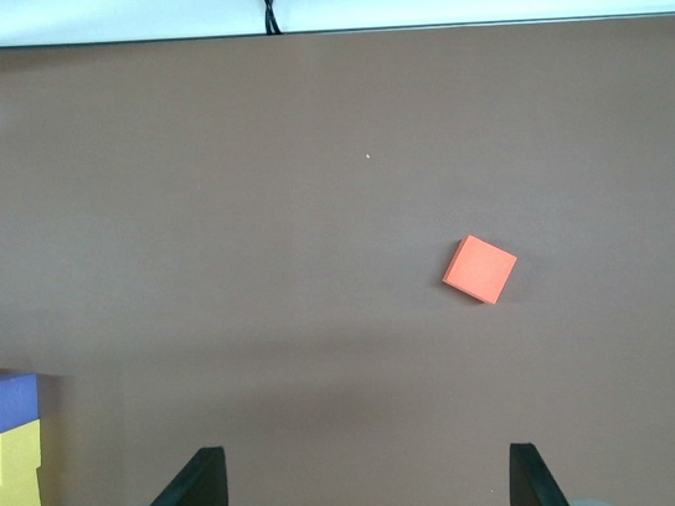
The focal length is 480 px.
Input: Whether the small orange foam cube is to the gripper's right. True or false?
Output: True.
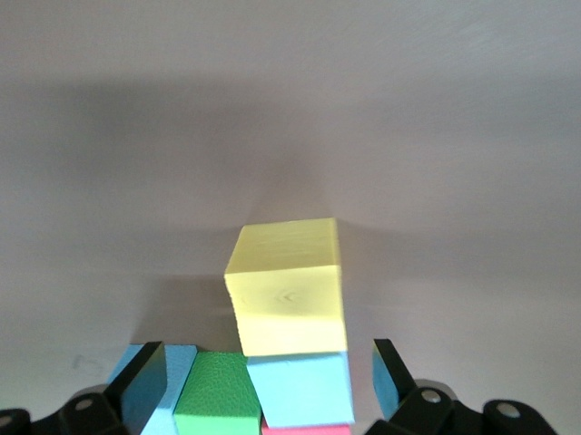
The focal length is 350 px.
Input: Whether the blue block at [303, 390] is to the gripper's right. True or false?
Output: True.
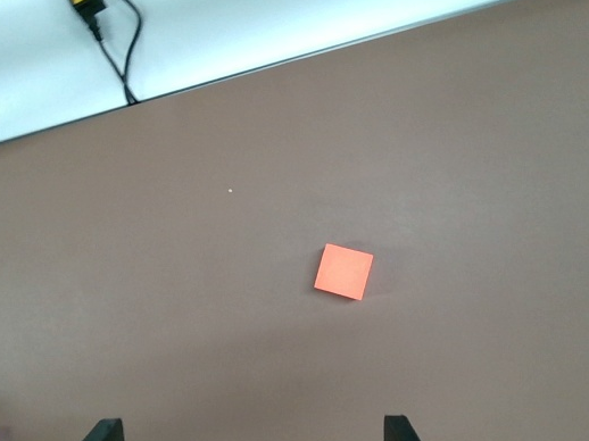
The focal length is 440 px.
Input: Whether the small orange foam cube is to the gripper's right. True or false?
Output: True.
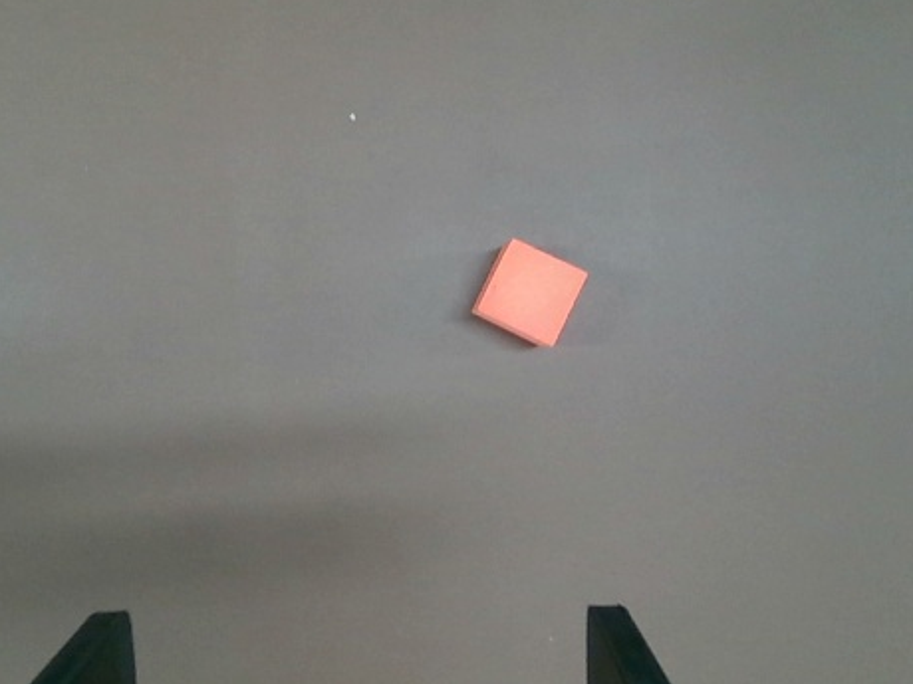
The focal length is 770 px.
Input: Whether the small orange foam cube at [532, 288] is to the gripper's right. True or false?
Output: True.
